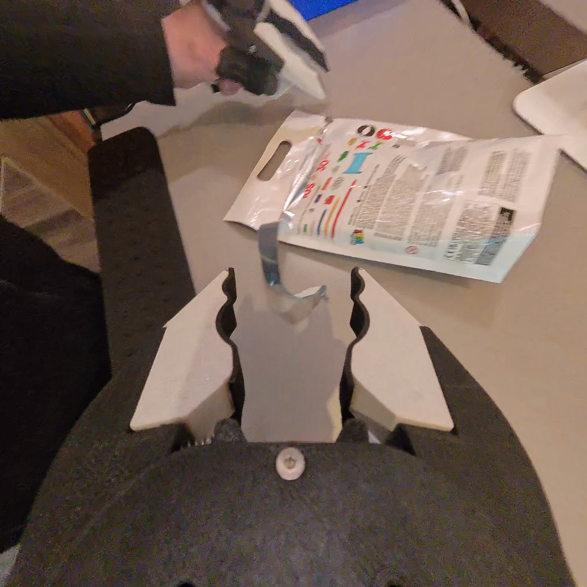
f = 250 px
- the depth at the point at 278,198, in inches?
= 12
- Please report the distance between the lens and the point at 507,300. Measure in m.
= 0.24
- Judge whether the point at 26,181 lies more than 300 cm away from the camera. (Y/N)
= N
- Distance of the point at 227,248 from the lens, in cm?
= 30
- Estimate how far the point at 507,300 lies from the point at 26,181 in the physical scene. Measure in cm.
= 266
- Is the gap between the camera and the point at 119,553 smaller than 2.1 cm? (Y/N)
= N
